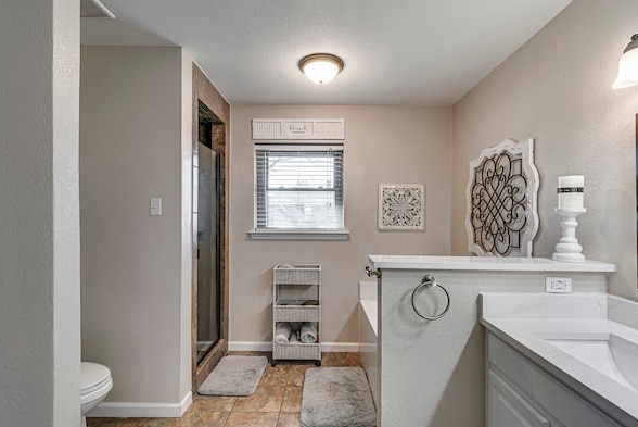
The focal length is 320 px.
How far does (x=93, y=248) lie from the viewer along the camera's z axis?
205cm

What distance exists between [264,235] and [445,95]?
2.07m

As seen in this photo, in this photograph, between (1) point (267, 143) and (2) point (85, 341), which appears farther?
(1) point (267, 143)

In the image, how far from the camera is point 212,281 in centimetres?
284

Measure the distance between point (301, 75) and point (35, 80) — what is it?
172 cm

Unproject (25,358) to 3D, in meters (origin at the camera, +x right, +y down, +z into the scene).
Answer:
(-0.94, 0.46, 1.03)

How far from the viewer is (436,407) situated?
1448mm

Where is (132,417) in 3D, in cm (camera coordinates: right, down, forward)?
(-118, 129, 203)

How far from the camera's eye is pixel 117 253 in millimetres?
2049

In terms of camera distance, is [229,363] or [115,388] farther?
[229,363]

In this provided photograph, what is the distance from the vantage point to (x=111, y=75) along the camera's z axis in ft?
6.77

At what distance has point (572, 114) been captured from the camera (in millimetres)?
1585

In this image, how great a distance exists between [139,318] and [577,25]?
2920 mm

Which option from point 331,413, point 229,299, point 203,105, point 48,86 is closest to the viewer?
point 48,86

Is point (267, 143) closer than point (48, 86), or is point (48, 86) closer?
point (48, 86)

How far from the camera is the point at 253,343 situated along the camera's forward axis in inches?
120

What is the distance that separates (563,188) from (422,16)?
44.2 inches

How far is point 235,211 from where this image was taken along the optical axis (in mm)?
3073

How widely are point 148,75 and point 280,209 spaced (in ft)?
5.01

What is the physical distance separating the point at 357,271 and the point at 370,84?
5.46 feet

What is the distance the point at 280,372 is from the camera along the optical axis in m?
2.63

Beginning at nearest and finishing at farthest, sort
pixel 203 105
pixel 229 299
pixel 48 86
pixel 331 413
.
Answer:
1. pixel 48 86
2. pixel 331 413
3. pixel 203 105
4. pixel 229 299

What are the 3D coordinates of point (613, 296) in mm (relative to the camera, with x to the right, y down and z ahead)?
(1261, 353, 1353)
